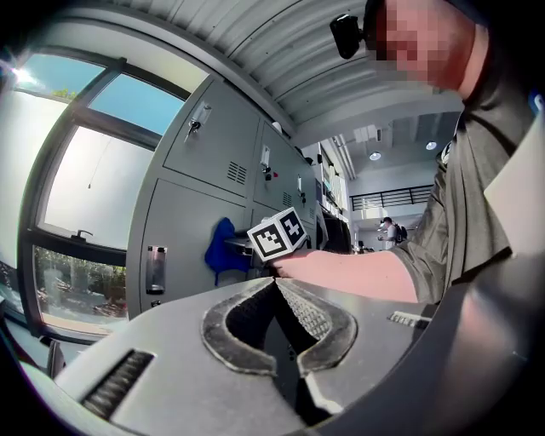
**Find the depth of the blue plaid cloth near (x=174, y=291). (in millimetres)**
I'd need a view that shows the blue plaid cloth, and this one doesn't.

**Can you tell how far point (x=261, y=216) is from the camera, in millimetres?**
The distance between the camera and point (x=261, y=216) comes out to 467 mm.

**Which is the more distant of the cloth near (x=222, y=252) and point (x=345, y=199)?**
Of the cloth near (x=222, y=252) and point (x=345, y=199), the more remote from the camera is point (x=345, y=199).

